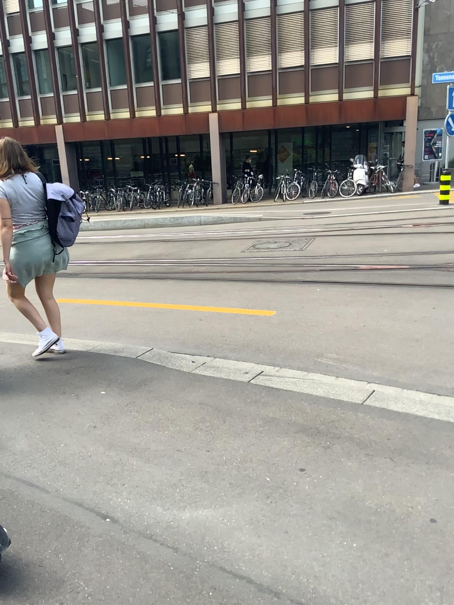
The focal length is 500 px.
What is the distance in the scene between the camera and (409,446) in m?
2.49

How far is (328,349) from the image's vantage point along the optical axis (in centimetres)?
395

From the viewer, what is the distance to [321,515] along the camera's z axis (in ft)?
6.70

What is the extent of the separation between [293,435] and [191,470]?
1.94 feet

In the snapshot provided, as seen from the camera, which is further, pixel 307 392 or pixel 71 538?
pixel 307 392

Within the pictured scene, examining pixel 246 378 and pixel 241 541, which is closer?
pixel 241 541

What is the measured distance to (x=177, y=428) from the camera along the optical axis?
281 cm

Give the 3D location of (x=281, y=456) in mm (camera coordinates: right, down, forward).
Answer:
(273, 791, 2475)

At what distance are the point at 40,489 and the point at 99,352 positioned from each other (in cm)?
182

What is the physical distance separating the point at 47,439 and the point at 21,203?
1.80 metres

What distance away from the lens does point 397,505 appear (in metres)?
2.07

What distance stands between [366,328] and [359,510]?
2.41 m

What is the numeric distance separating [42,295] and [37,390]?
999 millimetres

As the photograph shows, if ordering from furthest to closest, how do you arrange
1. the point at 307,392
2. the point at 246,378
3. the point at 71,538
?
the point at 246,378
the point at 307,392
the point at 71,538

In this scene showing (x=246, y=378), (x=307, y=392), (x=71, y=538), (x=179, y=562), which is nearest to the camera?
(x=179, y=562)

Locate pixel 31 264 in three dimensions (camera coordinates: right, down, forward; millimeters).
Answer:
(-1479, -236, 3799)

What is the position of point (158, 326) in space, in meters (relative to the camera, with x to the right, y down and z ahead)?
(-0.66, 0.30, 4.89)

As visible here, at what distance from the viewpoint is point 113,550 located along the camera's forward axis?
75.4 inches

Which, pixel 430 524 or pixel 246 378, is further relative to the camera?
pixel 246 378

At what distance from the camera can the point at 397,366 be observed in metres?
3.53

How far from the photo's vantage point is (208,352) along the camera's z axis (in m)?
4.04

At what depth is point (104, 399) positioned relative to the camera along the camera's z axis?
320 cm

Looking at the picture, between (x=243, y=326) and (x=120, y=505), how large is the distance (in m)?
2.64
